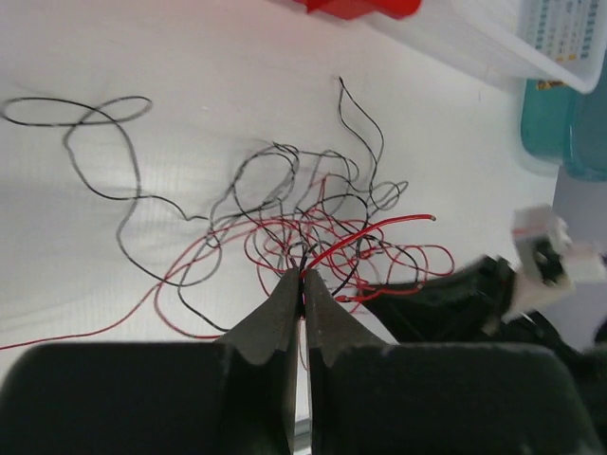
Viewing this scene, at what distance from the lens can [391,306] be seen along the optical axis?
1.088 feet

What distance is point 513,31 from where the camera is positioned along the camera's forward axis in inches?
19.70

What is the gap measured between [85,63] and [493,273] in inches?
13.53

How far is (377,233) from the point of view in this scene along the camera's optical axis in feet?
1.42

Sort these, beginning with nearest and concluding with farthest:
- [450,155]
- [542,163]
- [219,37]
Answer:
[219,37] < [450,155] < [542,163]

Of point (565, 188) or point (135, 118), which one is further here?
point (565, 188)

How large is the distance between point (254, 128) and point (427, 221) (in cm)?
26.7

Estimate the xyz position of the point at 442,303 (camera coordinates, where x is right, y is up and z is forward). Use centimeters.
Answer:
(12.3, -5.6, 30.2)

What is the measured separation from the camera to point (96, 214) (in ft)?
0.90

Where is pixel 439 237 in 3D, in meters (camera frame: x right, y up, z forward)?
(0.198, -0.001, 0.497)

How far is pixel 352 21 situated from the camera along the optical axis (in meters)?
0.37

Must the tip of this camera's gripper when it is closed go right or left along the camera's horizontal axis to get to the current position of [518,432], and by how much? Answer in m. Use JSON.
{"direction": "right", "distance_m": 0.019}

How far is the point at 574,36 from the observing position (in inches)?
18.86

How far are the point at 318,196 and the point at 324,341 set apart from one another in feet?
1.03

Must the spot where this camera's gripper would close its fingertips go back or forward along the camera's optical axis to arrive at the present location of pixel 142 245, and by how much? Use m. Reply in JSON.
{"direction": "forward", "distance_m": 0.147}

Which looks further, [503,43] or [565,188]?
[565,188]

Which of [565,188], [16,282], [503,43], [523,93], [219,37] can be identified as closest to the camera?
[16,282]

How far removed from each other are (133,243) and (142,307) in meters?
0.06

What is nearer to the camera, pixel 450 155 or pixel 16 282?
pixel 16 282

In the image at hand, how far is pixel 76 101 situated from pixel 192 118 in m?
0.08

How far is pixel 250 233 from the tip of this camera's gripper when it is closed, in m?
0.20

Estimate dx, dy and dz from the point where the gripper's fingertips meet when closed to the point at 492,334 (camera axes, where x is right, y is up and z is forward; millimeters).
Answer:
(146, -54, 113)

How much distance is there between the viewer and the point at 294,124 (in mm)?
354

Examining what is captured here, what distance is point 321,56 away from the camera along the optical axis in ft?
1.17

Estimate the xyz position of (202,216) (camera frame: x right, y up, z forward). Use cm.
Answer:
(-8.0, 1.7, 31.9)

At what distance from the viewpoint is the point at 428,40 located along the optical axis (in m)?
0.41

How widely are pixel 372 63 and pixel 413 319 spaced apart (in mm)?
271
